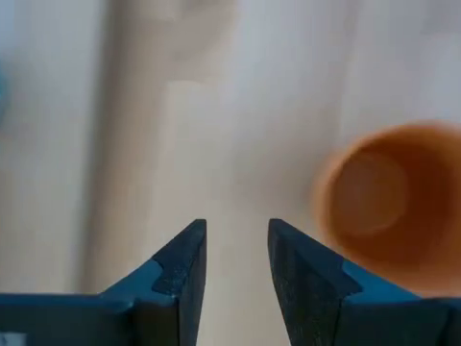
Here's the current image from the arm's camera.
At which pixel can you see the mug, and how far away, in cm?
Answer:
(412, 208), 23.0 centimeters
